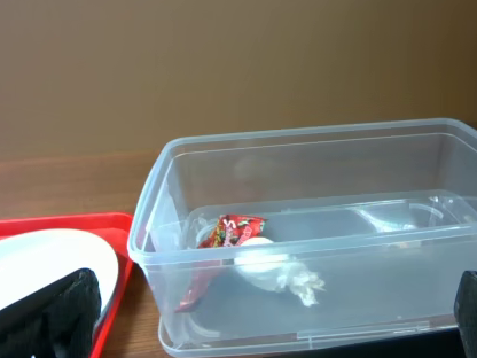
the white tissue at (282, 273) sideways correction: Right: 0.3 centimeters
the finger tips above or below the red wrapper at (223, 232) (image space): Below
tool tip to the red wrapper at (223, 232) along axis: 24.4 centimeters
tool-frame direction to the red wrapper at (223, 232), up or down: Down
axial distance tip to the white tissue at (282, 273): 11.6 centimeters
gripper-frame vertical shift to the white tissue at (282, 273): Down: 10.2 centimeters
